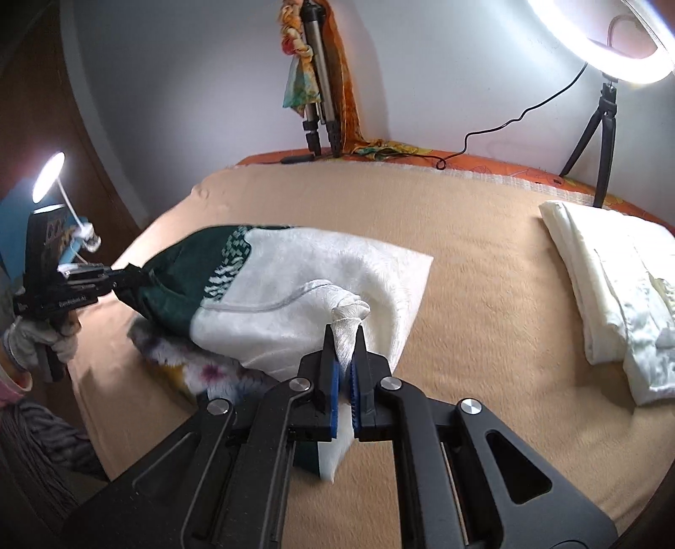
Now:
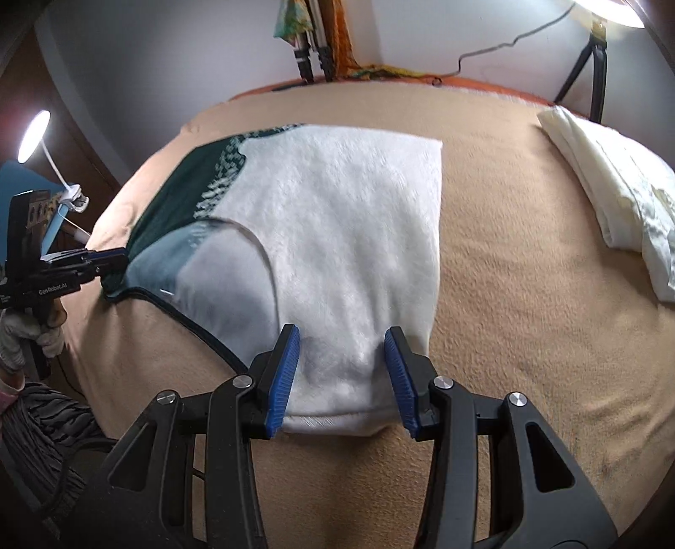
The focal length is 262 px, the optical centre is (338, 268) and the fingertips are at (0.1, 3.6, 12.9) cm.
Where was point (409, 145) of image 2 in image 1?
[400, 257]
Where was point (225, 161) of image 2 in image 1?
[232, 247]
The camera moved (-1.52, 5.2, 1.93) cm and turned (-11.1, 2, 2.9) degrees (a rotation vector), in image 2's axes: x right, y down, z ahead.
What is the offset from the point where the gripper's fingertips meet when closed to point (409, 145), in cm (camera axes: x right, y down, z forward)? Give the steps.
Match in image 1: (400, 257)
Lens distortion: too large to triangulate
Estimated depth ≈ 17.9 cm
Right of the camera ≈ 5.4 cm
Down from the camera ≈ -9.5 cm
From the fingertips = (right, down, depth) - fingertips = (5.4, -9.5, 17.9) - (0.1, 3.6, 12.9) = (5.3, -13.1, 5.0) cm
Between the fingers? no
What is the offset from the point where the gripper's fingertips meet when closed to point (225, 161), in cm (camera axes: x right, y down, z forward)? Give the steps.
Match in image 1: (232, 247)
Lens distortion: too large to triangulate
Estimated depth ≈ 22.5 cm
Right of the camera ≈ -11.1 cm
Down from the camera ≈ -10.6 cm
From the fingertips = (right, down, depth) - fingertips = (-11.1, -10.6, 22.5) - (0.1, 3.6, 12.9) = (-11.2, -14.2, 9.6) cm
Between the fingers? no
